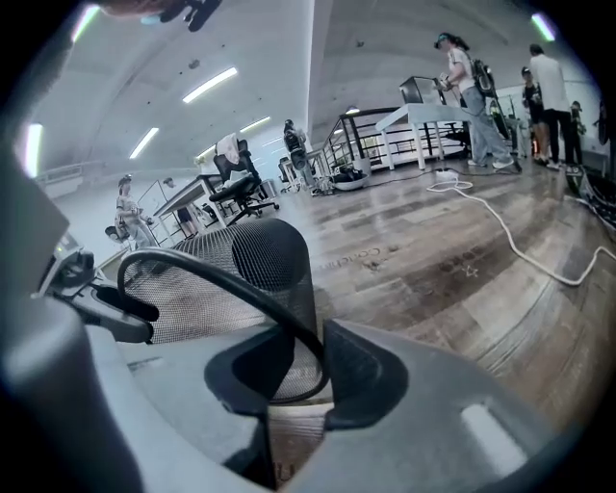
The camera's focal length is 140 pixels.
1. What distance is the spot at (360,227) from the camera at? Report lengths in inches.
Around 21 in
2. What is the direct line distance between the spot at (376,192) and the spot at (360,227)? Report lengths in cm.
Around 58 cm
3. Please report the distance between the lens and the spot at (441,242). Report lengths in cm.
Around 31 cm
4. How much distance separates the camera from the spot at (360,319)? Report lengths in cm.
Around 23 cm
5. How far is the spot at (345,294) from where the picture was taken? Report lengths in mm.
Around 292 mm
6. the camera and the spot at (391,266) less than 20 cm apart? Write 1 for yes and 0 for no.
0
